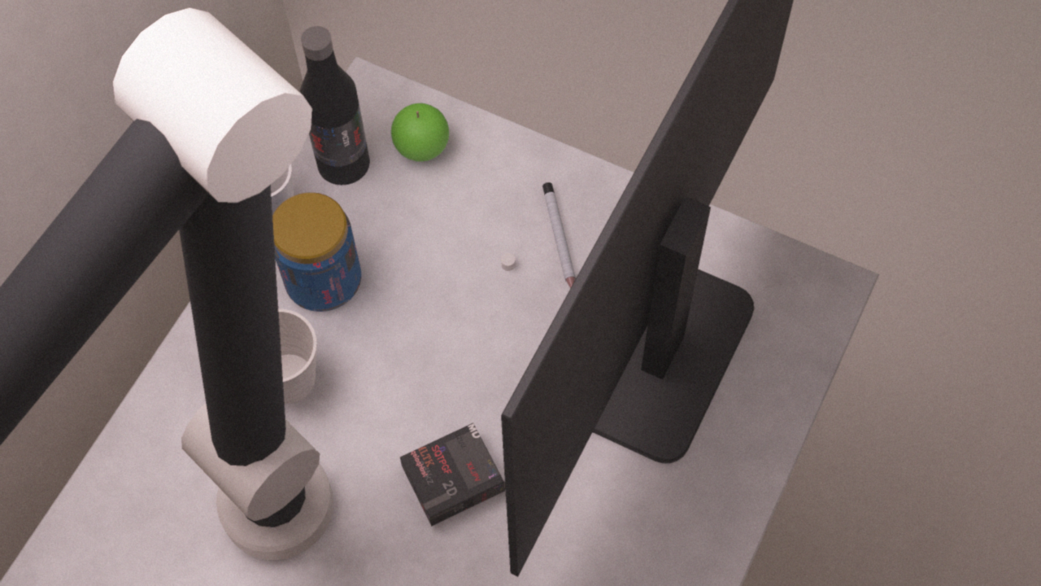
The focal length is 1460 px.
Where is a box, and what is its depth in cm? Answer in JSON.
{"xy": [452, 474], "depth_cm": 145.2}
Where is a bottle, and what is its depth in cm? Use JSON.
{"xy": [333, 112], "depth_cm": 151.5}
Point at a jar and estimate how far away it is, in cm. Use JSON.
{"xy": [315, 251], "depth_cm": 146.4}
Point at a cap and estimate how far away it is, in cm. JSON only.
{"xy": [507, 261], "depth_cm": 157.9}
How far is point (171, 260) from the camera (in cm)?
172.5
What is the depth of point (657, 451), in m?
1.48
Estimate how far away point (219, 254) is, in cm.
101.3
